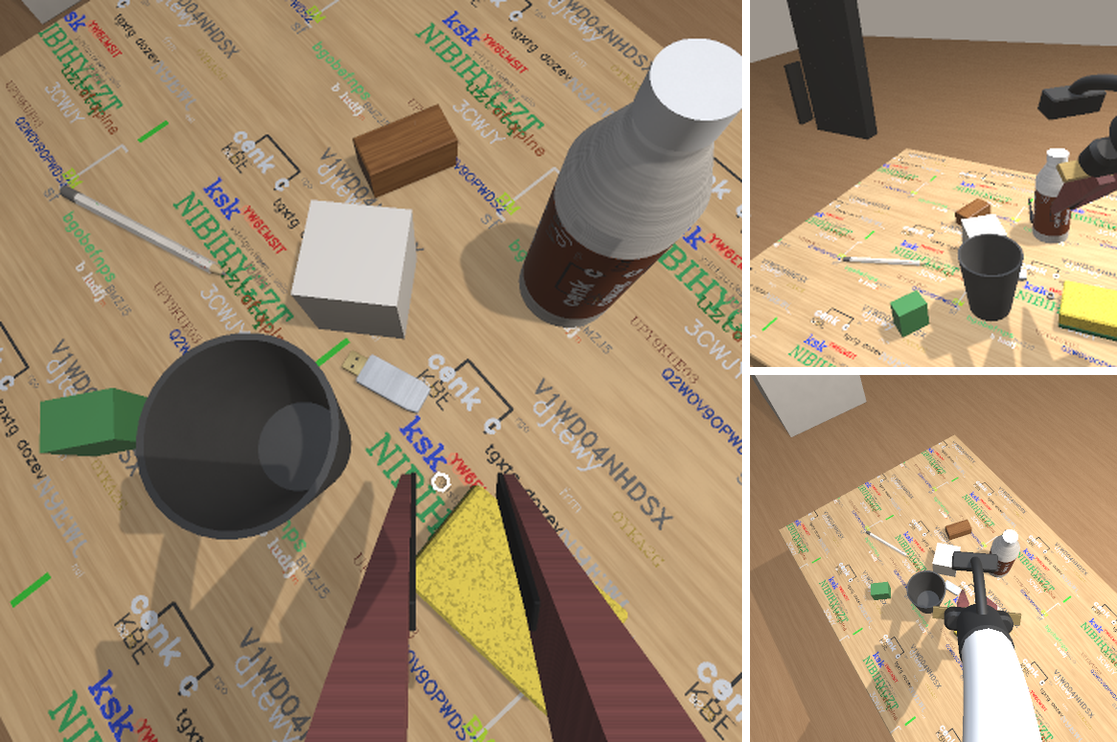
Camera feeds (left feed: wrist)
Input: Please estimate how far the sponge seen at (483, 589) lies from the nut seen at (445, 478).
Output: 0.059 m
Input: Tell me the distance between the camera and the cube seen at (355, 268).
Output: 0.229 m
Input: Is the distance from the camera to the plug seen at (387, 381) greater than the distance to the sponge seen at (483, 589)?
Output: yep
